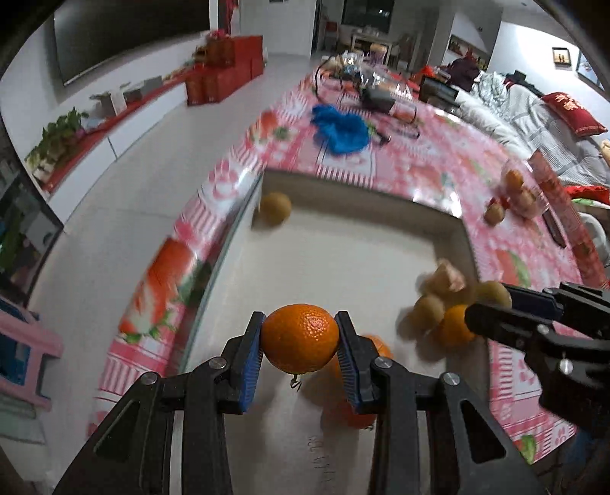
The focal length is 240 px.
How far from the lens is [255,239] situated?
198 mm

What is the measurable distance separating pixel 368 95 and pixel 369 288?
0.385 metres

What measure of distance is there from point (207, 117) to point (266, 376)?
1.839m

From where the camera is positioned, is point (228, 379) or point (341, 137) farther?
point (341, 137)

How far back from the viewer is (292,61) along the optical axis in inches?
107.11

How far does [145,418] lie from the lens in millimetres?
43

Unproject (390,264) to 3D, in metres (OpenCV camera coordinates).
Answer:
(0.080, 0.003, 0.195)

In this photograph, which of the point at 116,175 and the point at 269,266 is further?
the point at 116,175

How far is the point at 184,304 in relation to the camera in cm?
15.9

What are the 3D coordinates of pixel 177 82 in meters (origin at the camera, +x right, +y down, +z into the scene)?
(-0.982, -1.428, 1.287)

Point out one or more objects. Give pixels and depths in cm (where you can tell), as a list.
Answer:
- floor [125, 198]: 94.1 cm
- shallow beige tray [362, 194]: 20.3 cm
- brown fruit [275, 208]: 19.4 cm
- phone [555, 229]

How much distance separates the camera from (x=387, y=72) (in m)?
0.752

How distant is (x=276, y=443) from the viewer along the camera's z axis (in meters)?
0.116

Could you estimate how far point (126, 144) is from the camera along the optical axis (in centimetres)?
107.1

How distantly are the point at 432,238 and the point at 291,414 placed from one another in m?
0.208

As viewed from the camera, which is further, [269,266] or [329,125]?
[329,125]

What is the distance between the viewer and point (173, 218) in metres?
0.903

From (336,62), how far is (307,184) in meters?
0.978
